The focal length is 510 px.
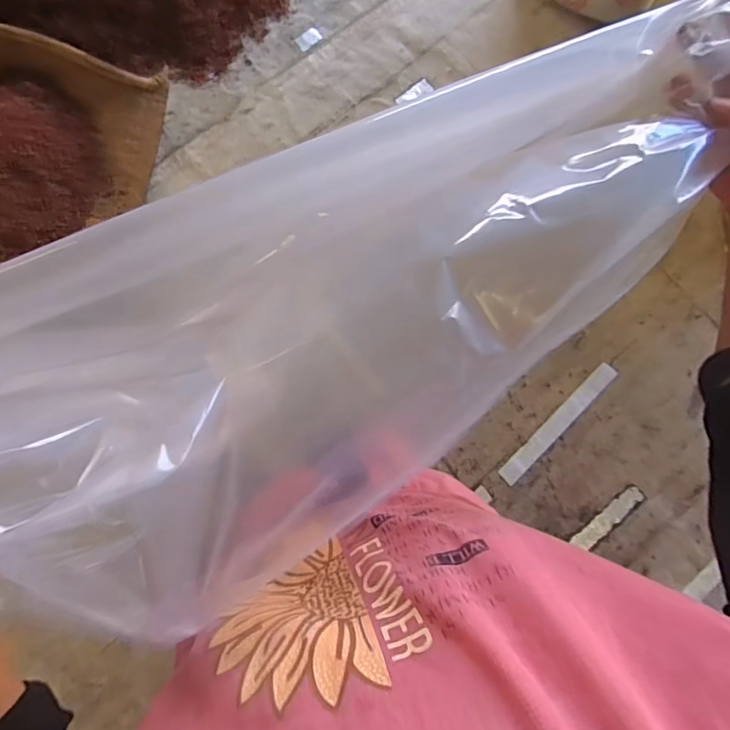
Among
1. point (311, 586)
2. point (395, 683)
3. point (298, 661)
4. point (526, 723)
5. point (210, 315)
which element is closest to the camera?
point (526, 723)

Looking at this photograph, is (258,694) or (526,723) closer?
(526,723)

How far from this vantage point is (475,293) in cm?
34.1

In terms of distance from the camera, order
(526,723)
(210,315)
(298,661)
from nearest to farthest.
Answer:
(526,723) → (298,661) → (210,315)

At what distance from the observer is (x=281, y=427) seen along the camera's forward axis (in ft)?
1.045

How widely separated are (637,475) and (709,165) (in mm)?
1342

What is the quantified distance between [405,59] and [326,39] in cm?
25.2

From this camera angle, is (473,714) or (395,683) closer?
(473,714)

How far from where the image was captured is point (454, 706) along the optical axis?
227 millimetres

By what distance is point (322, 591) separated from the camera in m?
0.339

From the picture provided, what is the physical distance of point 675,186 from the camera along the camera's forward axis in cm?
35.1

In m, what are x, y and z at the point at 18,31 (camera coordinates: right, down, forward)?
(-0.902, -0.865, 1.144)

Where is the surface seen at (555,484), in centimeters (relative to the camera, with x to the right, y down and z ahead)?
(48.8, 30.0, 146.4)

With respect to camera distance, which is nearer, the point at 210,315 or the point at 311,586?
the point at 210,315

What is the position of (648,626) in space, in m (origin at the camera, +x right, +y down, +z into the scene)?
(0.127, 0.118, 0.267)

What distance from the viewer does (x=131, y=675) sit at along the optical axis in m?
0.453

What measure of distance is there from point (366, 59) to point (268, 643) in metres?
1.600

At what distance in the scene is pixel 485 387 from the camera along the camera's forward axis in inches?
13.06

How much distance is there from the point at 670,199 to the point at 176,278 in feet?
1.072

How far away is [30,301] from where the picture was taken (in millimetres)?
274

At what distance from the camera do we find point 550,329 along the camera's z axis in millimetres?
355

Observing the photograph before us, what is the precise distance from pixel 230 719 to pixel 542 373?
1291mm

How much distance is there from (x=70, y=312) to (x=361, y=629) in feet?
0.798
